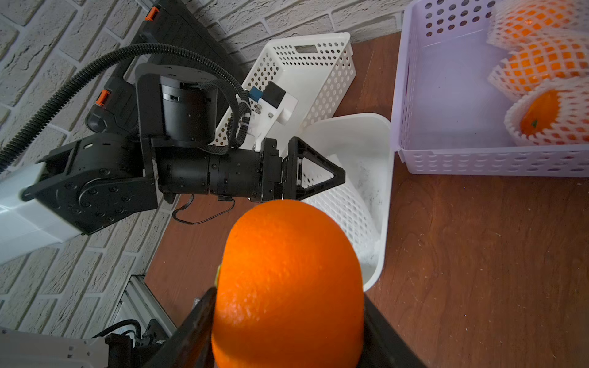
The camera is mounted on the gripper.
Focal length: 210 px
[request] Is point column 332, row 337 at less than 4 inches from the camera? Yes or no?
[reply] yes
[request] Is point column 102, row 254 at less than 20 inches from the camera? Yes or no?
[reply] no
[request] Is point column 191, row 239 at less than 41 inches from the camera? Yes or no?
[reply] yes
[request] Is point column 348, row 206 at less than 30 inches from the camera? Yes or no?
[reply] yes
